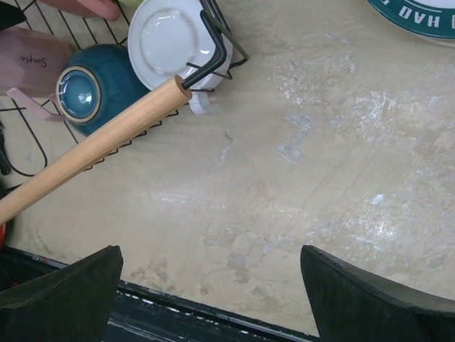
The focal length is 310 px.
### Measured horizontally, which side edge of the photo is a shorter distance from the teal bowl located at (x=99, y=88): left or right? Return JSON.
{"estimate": "left"}

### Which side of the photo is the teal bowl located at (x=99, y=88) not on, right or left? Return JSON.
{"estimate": "right"}

